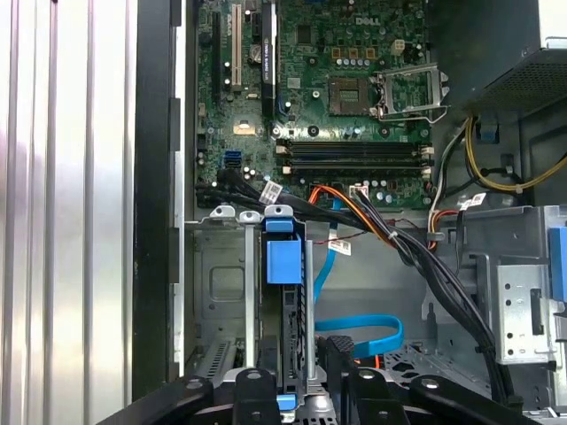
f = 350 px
### What distance separates the disk at column 285, row 301 from the camera?
21.9 centimeters.

### What distance separates the point at column 139, row 292 from the camera?
19.3 centimeters.

### What distance separates the point at column 232, row 299 from the camera?
36.4 centimeters.

### What distance separates the point at column 170, row 244 from the camera?
19.9 centimeters.

### What distance separates the point at column 220, row 152 from the camera?
35.7 centimeters.

### What distance separates the point at column 280, row 201 from the camera?
29.2 centimeters.

### From this vantage point, how far off is the point at column 480, row 23?
29.6 centimeters.

